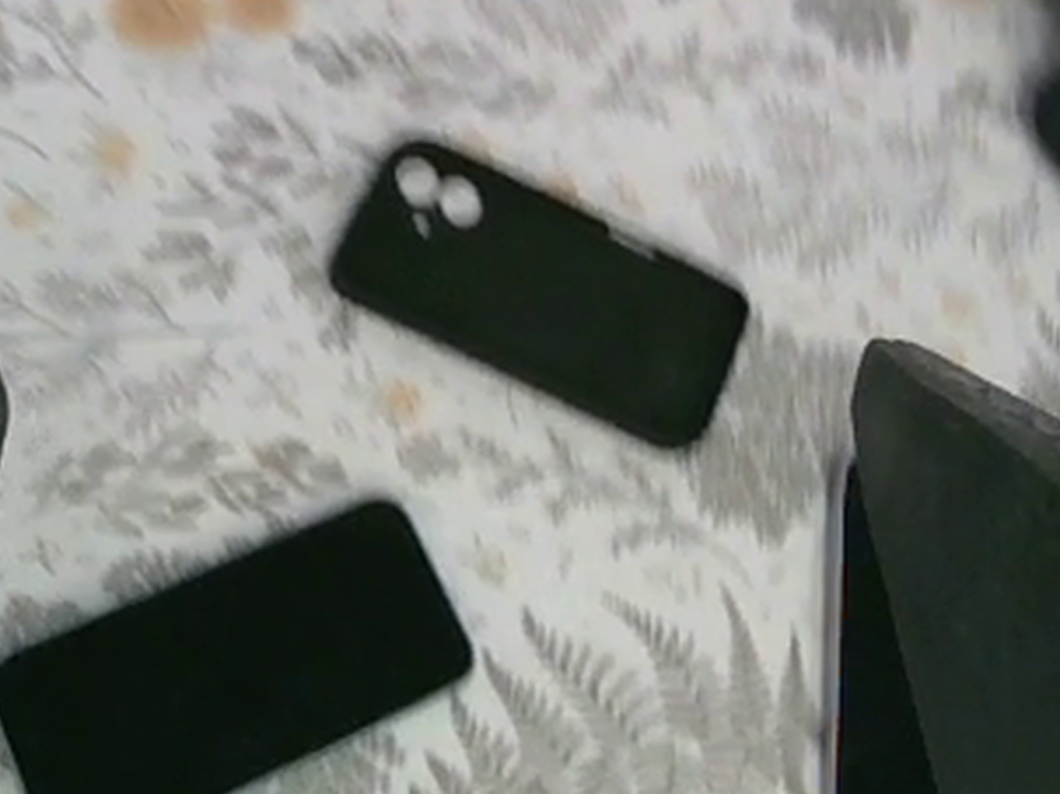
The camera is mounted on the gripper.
> need width of the phone located at (159, 704)
Use cm.
6.4 cm
> The length of the phone located at (159, 704) is what (cm)?
14.3 cm
> What's the camera's distance to the phone located at (159, 704) (cm)?
46.9 cm
